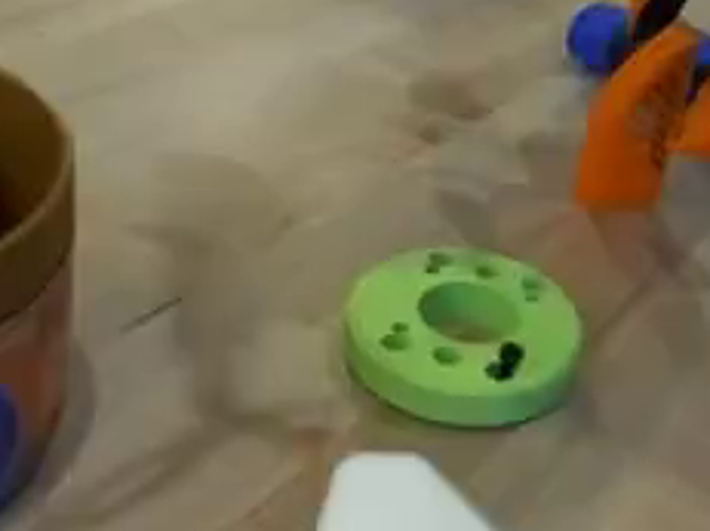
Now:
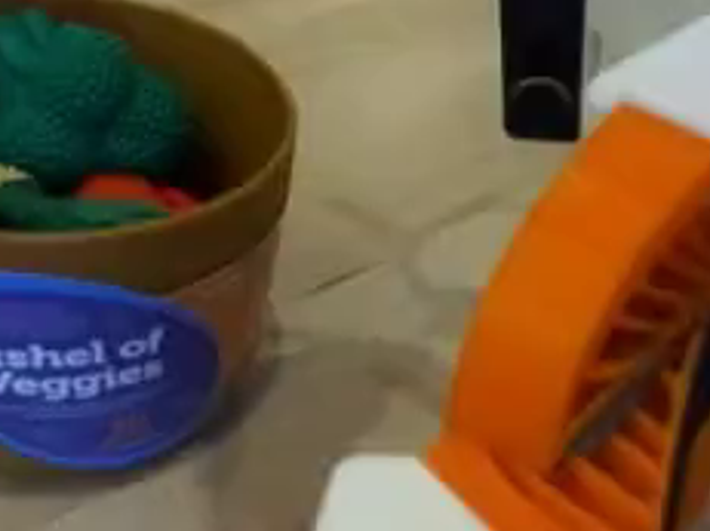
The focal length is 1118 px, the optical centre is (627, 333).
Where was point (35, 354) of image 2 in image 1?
out of view
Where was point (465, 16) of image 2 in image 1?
[272, 15]
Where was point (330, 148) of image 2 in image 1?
[134, 171]
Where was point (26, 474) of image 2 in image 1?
out of view
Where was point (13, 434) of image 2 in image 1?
out of view
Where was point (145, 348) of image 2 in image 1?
out of view
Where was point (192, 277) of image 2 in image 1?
out of view
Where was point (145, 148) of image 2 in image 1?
out of view
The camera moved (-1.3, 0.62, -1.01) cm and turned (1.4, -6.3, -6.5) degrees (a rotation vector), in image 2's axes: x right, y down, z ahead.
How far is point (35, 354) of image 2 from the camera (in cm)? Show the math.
Same point in image 1: out of view, so can't triangulate
Estimated depth ~ 28.7 cm
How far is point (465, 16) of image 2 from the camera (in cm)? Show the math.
Same point in image 1: (272, 15)
Lens distortion: small
With the camera's turn undone = (272, 15) rotated by (-1.4, 6.3, 6.5) degrees = (440, 22)
Parallax in x = 440 - 465 = -25 px
Pixels from centre = 440 - 627 = -187 px
Depth = (focal length * move right - pixels from centre * move ahead) / parallax = (1118 * (-1.3) - (-187) * (-1.01)) / (-25) = (-1453.4 - 188.87) / (-25) = -1642.27 / (-25) = 65.7 cm
